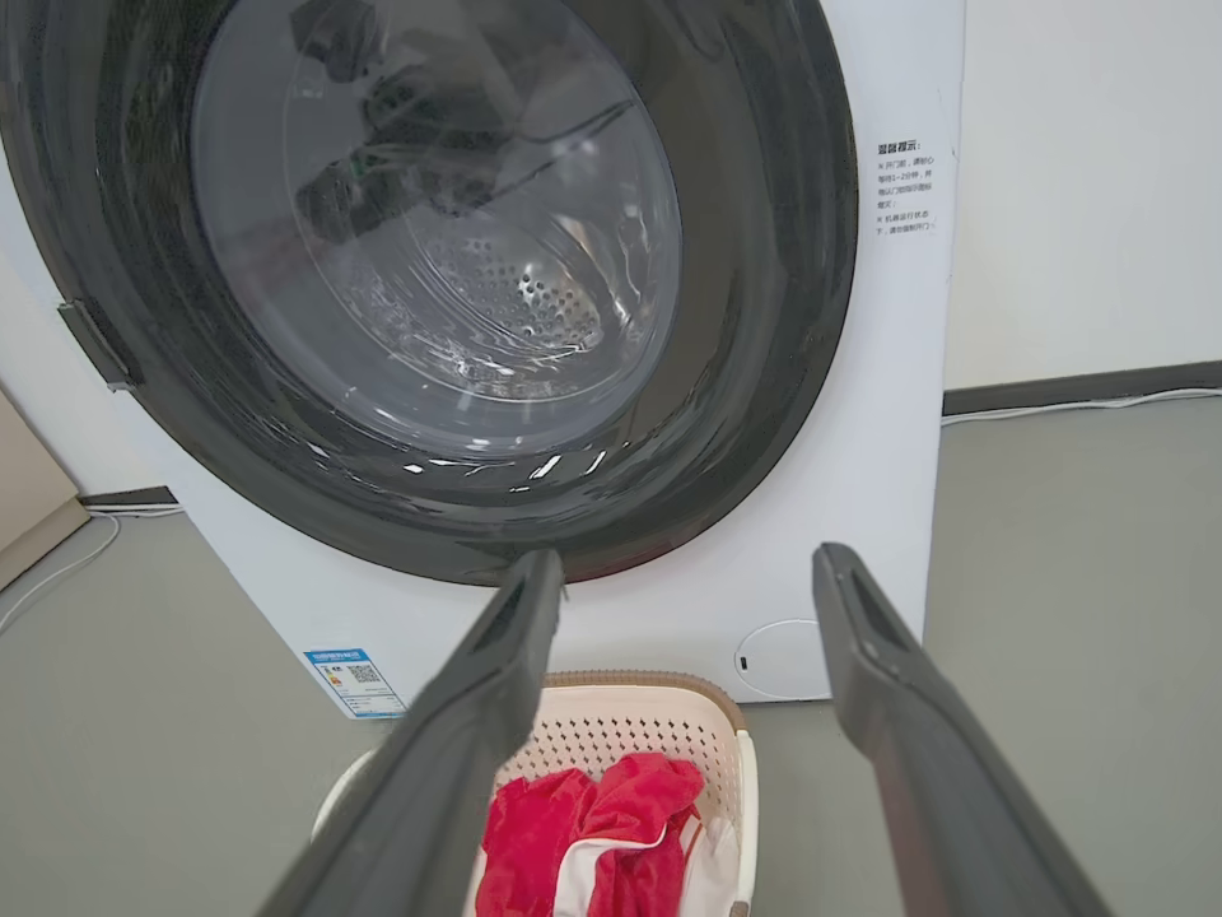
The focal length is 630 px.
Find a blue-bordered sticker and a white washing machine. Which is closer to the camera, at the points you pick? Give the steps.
Blue-bordered sticker: at (346, 666), depth: about 65.2 cm
White washing machine: at (493, 252), depth: about 44.8 cm
Compare the depths: 44.8 < 65.2
Closer to the camera: white washing machine
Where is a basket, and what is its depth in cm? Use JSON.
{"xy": [611, 715], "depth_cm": 55.5}
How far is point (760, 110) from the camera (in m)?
0.33
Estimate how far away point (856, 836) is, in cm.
53.3
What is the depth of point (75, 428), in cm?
113.6
